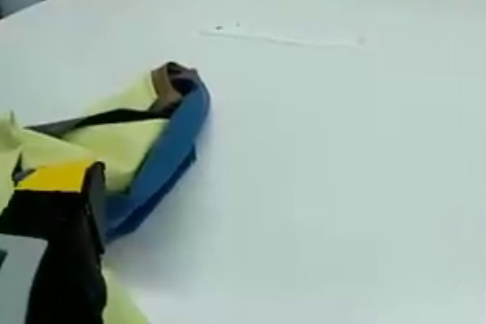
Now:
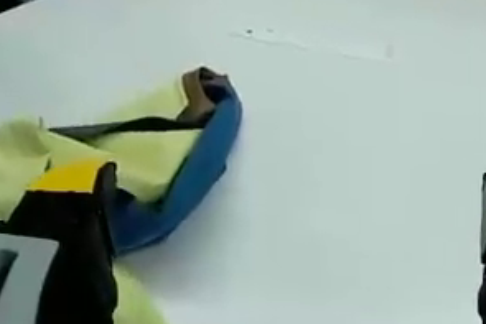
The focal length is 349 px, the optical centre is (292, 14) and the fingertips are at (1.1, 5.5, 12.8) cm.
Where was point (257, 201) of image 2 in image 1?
[230, 194]
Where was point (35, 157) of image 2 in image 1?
[7, 151]
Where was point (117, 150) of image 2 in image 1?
[88, 143]
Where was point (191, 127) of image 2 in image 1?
[156, 117]
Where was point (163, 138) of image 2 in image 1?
[130, 129]
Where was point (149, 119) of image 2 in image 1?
[115, 111]
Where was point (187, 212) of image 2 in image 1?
[155, 201]
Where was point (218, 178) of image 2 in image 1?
[186, 167]
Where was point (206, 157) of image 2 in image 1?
[173, 145]
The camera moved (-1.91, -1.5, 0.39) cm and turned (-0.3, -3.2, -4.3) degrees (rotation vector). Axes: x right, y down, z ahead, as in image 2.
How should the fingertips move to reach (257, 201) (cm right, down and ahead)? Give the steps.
Match in image 1: (230, 194)
Lens distortion: too large to triangulate
Depth by eye ≈ 23.8 cm
Right of the camera ≈ -2.6 cm
Down from the camera ≈ 14.4 cm
Offset = (right, down, depth) - fingertips = (-2.6, 14.4, 23.8) - (1.1, 5.5, 12.8) = (-3.7, 8.9, 11.0) cm
Between the fingers? no
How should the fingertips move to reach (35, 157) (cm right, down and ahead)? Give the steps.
Match in image 1: (7, 151)
Lens distortion: too large to triangulate
Depth by eye ≈ 16.9 cm
Right of the camera ≈ -17.0 cm
Down from the camera ≈ 9.5 cm
Offset = (right, down, depth) - fingertips = (-17.0, 9.5, 16.9) - (1.1, 5.5, 12.8) = (-18.1, 4.0, 4.1) cm
Between the fingers? no
